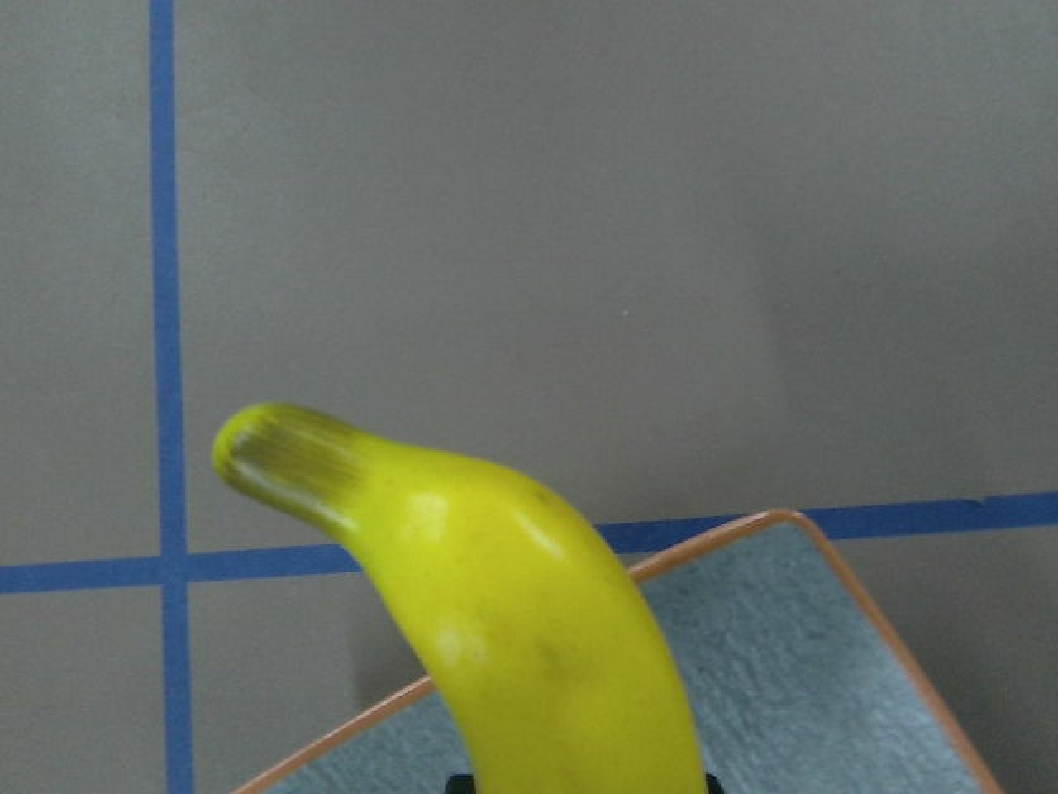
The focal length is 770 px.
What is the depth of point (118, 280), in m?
0.294
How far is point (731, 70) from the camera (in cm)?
27.0
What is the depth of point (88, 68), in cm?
30.7
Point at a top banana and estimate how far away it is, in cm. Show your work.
Location: (531, 627)
Edges: (414, 648), (577, 514)
Apparent size = sqrt((577 - 414)**2 + (648 - 514)**2) = 211 px
Actual size ~ 4.1 cm
Distance from the camera = focal length * actual size / apparent size = 770 * 4.1 / 211 = 15.0 cm
